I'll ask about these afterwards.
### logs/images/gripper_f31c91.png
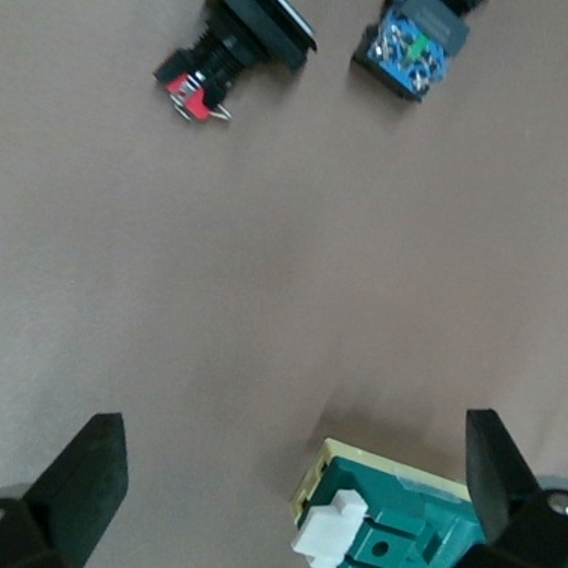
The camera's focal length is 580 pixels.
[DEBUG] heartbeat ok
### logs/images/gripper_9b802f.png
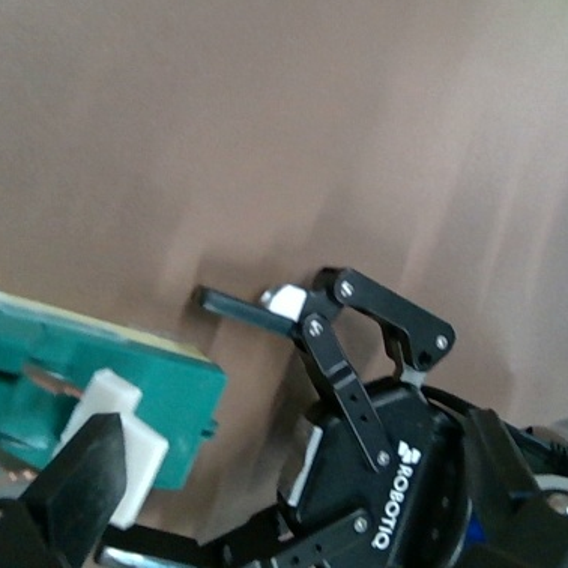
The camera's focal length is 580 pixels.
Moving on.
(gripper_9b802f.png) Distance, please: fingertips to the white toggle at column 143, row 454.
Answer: Approx. 1.6 in
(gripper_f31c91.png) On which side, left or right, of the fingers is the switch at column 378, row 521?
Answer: Right
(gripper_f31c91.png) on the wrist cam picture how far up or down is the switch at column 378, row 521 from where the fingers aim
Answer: 3.9 in down
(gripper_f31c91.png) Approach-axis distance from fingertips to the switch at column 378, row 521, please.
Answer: Approx. 3.8 in
